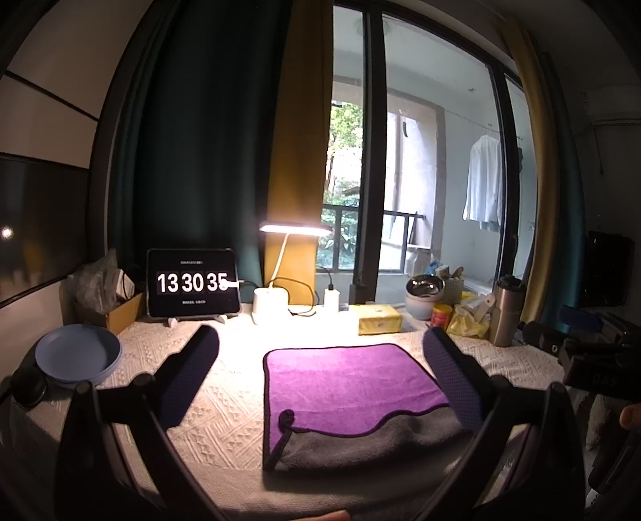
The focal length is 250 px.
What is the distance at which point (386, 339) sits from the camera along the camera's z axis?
557 millimetres

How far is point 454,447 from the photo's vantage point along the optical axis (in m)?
0.213

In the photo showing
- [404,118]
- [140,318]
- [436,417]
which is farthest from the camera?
[404,118]

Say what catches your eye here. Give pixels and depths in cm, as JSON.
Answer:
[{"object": "table", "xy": [224, 404], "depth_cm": 29.6}]

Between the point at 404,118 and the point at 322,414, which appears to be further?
the point at 404,118

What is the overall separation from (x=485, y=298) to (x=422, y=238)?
216.0cm

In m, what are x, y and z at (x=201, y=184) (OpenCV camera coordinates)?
(-0.315, -0.200, 0.587)

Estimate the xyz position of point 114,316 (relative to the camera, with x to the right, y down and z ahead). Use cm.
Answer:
(-43.2, 12.3, 37.7)

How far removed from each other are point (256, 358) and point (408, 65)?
284.1cm

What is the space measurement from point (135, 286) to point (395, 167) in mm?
2985

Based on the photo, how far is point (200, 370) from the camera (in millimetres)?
87

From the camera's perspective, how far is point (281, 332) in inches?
22.45

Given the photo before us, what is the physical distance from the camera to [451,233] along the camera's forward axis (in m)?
2.353

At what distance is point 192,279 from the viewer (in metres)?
0.570

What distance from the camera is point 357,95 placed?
203.3 centimetres

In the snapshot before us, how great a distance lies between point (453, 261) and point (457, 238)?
0.260 m

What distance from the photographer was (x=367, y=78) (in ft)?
2.460

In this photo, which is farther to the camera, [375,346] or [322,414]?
[375,346]
